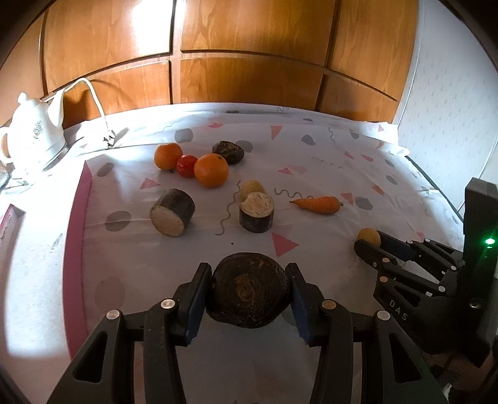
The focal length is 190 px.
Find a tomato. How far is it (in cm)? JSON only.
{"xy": [185, 163], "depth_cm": 21.2}
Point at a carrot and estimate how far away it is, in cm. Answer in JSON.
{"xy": [326, 205], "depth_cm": 20.3}
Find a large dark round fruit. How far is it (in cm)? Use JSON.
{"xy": [249, 291], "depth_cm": 9.7}
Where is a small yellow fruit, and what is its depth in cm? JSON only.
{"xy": [369, 235], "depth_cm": 17.0}
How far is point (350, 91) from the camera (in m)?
0.419
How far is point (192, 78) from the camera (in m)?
0.338
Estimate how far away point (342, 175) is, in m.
0.280
